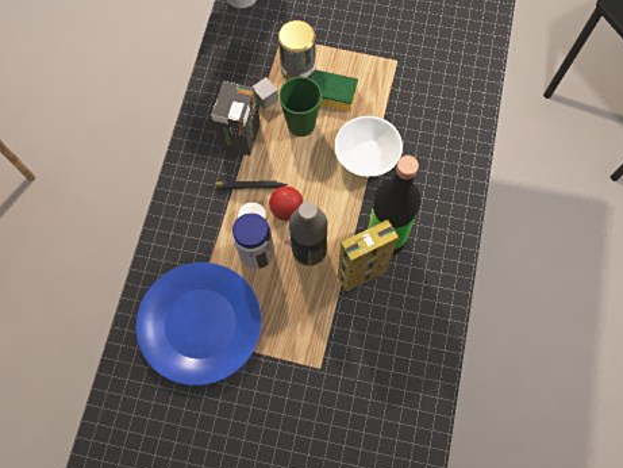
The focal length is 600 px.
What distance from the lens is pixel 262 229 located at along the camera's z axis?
41.82 inches

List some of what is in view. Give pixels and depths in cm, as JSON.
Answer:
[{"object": "sponge", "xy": [337, 89], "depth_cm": 127.1}, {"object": "cup", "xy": [300, 100], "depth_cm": 125.4}, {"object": "bottle", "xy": [308, 234], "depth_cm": 103.3}, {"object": "marker", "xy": [249, 184], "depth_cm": 121.4}]

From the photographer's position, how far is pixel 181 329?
1117 millimetres

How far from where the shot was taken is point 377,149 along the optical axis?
125.3cm

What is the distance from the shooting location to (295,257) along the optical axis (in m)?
1.160

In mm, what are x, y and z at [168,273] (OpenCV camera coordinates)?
(-274, 76, 1142)

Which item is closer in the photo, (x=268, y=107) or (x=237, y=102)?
(x=237, y=102)

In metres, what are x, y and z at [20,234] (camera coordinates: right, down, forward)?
(-0.995, 0.003, 2.054)

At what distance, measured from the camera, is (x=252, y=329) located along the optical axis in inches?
43.50

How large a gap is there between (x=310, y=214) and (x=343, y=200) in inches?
9.02

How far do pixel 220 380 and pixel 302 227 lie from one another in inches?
12.65

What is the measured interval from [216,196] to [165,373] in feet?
1.205

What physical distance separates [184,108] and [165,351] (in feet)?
1.703

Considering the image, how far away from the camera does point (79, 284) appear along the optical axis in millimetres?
1986

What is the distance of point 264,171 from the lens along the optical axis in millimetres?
1242

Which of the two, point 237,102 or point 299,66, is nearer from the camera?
point 237,102

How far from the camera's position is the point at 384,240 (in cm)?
98.8
